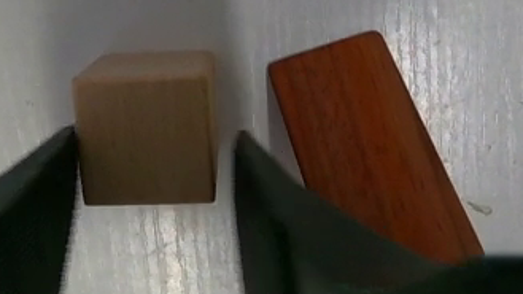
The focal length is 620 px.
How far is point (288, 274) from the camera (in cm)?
7.9
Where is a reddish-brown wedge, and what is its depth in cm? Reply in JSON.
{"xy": [364, 150], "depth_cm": 13.8}
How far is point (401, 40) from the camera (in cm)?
15.4
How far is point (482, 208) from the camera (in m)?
0.161
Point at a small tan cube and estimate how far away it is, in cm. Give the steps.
Location: (142, 104)
Edge pixels: (143, 53), (146, 203)
Size in the image = sqrt((146 - 143)**2 + (203 - 53)**2) = 150 px
Actual size ~ 3.5 cm
Distance = focal length * actual size / size in the image = 620 * 3.5 / 150 = 14.5 cm
